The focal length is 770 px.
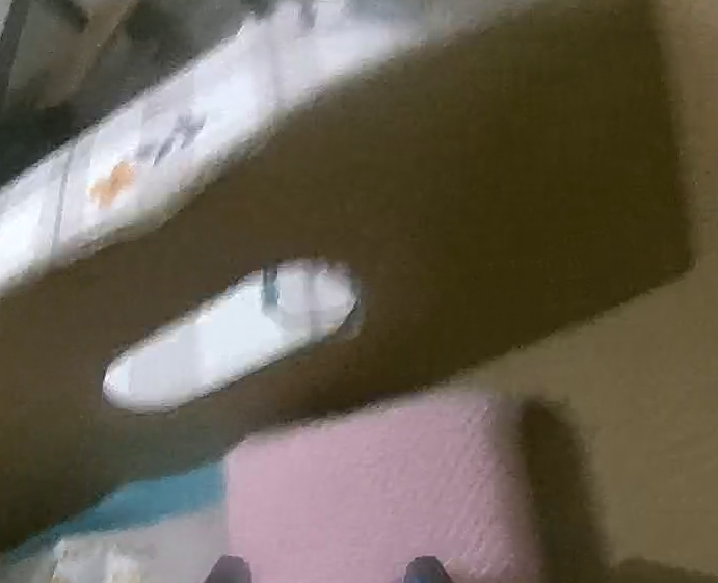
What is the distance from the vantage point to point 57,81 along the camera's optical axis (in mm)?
1278

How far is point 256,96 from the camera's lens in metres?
0.38

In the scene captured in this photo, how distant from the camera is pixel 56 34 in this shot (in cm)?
161.2

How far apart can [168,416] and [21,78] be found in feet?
4.53

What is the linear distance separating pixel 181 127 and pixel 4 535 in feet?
0.79

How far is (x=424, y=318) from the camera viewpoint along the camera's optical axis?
7.77 inches

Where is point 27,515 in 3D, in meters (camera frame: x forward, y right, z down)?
(0.221, -0.105, 0.069)

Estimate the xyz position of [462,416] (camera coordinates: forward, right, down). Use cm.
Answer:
(17.2, 2.4, 2.8)

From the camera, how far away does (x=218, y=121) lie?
381 mm

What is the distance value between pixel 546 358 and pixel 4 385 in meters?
0.14

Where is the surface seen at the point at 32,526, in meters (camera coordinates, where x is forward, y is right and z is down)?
(0.225, -0.105, 0.073)

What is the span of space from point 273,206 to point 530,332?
81 mm

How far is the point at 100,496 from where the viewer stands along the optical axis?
8.63 inches

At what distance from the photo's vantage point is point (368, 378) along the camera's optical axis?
0.682ft

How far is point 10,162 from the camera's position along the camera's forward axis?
3.967 ft

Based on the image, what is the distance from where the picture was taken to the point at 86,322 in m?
0.18
